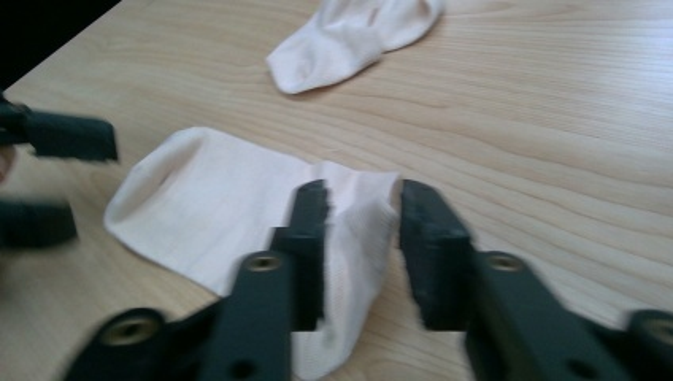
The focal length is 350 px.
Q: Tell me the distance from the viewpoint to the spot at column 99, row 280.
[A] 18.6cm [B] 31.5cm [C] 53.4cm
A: A
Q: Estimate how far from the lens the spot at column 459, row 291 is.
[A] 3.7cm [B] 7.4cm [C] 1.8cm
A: B
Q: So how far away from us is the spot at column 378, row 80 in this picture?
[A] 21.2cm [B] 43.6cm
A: A
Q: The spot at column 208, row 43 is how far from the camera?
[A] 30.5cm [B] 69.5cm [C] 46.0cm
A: A
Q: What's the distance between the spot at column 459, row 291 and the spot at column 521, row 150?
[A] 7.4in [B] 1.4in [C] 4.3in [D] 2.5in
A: C
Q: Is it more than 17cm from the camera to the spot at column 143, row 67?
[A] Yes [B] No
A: A
